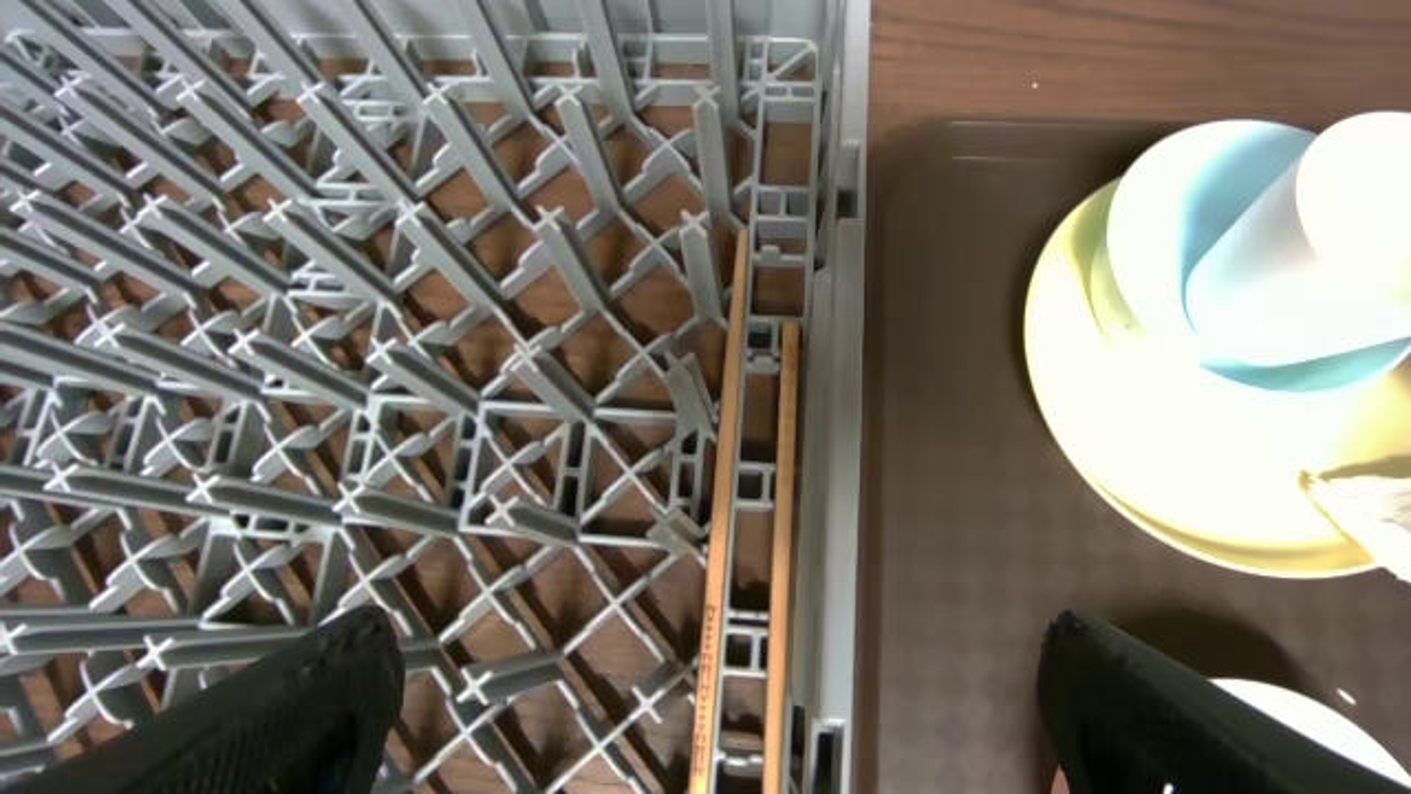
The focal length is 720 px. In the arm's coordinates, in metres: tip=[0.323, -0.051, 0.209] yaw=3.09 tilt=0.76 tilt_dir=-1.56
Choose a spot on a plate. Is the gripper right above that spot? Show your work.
Plate: pixel (1193, 448)
Going straight down, the gripper lands at: (735, 632)
Gap right in the picture ≈ 0.196 m
Gap up in the picture ≈ 0.077 m
Picture right, in the arm's axes = (cos(yaw), sin(yaw)) = (cos(3.09), sin(3.09)) = (-0.999, 0.052)
Picture up, in the arm's axes = (-sin(yaw), cos(yaw)) = (-0.052, -0.999)
Move = gap right · picture right + gap up · picture up = 0.196 · (-0.999, 0.052) + 0.077 · (-0.052, -0.999) = (-0.200, -0.067) m
New position = tip + move = (0.323, -0.051) + (-0.200, -0.067) = (0.123, -0.118) m
Distance to move = √((-0.200)² + (-0.067)²) = 0.211 m
Lined up (within 0.02 m)? 0.211 ≥ 0.02, so no
